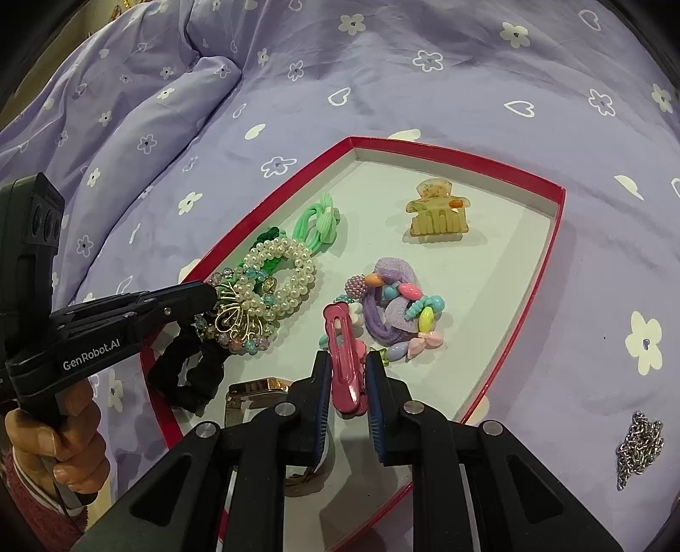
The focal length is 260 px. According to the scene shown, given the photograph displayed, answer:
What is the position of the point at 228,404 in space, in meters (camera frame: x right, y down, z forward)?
(-0.065, 0.064, 0.126)

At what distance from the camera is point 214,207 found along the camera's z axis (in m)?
0.270

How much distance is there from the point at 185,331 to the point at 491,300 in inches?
8.35

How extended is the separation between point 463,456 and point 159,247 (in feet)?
1.193

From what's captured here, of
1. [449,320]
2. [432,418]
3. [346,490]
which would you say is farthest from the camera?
[449,320]

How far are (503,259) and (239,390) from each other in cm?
17.4

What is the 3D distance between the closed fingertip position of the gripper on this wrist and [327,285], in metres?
0.062

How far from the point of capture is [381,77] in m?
0.264

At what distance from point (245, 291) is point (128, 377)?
0.163 metres

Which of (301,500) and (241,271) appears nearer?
(301,500)

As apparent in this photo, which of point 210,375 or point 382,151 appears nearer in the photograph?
point 210,375

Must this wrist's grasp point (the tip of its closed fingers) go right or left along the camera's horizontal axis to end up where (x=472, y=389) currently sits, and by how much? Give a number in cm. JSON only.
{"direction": "right", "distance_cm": 6.0}

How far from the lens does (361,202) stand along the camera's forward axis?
0.211m

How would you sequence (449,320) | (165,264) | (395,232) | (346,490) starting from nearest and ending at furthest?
(346,490), (449,320), (395,232), (165,264)

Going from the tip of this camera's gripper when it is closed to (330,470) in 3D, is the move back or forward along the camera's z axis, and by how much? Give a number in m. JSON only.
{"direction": "back", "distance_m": 0.021}

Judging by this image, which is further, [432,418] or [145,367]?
[145,367]

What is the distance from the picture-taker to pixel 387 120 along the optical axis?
25.5 cm

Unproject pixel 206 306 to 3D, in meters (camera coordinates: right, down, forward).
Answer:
(-0.092, 0.010, 0.155)

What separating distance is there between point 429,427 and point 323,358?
5.9 centimetres

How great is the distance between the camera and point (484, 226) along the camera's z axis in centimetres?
16.0

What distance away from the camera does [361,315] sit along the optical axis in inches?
5.73

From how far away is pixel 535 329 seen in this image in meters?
0.114

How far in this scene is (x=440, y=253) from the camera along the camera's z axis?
160mm

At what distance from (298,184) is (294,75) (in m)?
0.311

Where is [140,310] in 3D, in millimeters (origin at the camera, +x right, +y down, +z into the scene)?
(-111, 11, 110)

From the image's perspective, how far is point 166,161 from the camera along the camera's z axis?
41.8cm

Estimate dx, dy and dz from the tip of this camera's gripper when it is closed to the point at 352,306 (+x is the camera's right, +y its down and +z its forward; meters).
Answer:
(0.002, -0.028, 0.017)
